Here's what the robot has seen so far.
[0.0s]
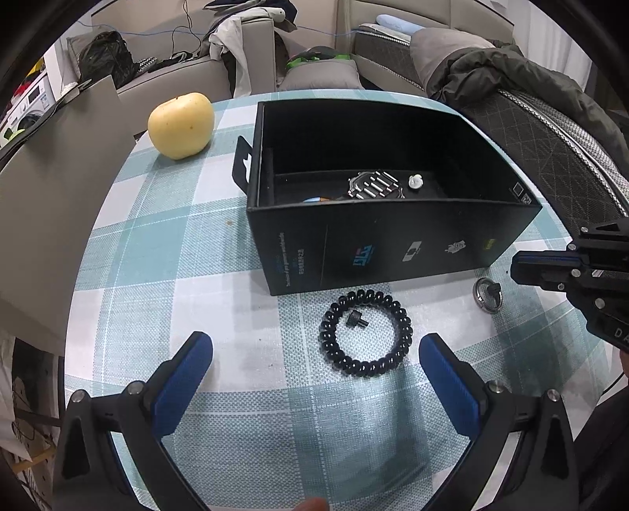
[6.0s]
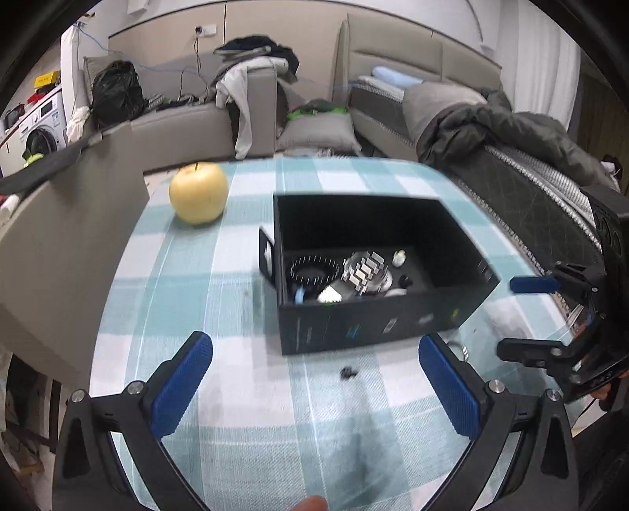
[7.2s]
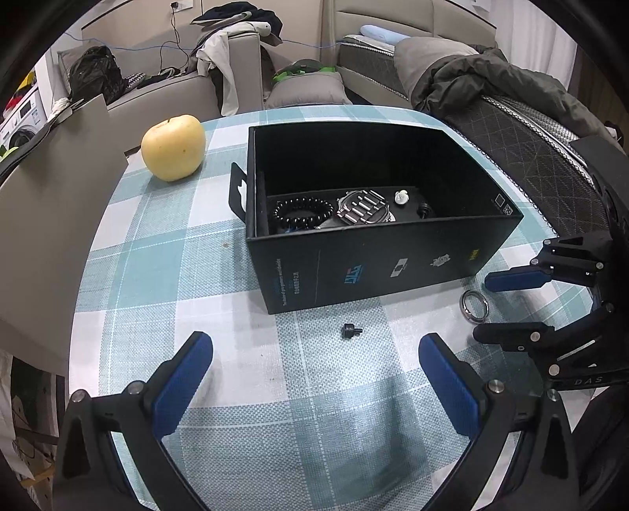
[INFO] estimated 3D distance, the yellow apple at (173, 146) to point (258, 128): 105 mm
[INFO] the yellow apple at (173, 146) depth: 188 mm
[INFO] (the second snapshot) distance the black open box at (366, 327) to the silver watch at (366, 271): 74 mm
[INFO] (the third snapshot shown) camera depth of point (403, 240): 111 mm
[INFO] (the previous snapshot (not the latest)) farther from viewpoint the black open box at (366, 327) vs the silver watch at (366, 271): The silver watch
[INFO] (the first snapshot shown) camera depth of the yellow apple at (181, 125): 178 mm
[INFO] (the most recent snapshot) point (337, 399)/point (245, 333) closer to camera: Point (337, 399)
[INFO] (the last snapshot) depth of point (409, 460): 100 mm
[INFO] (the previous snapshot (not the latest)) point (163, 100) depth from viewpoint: 1119 mm
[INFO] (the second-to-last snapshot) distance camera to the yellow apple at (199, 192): 236 mm
